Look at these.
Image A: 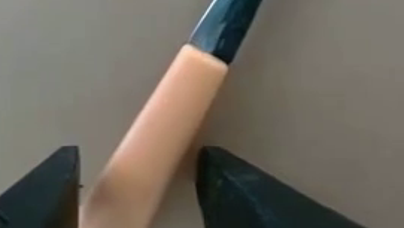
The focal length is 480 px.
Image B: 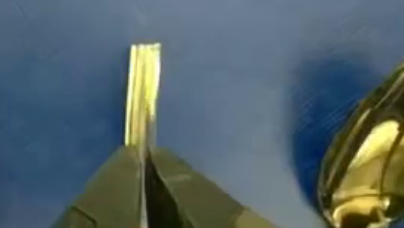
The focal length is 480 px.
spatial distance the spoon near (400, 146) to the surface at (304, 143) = 2.7 cm.
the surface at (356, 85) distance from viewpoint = 16.8 cm.
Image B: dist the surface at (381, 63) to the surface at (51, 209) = 11.6 cm.
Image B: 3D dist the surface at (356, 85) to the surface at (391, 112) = 2.0 cm.
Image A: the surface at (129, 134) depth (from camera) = 10.5 cm.
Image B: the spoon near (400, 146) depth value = 15.3 cm.
